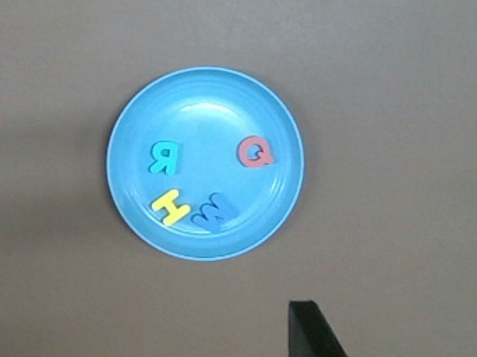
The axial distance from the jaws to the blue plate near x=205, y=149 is three hundred ninety-three millimetres.
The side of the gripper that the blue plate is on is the right.
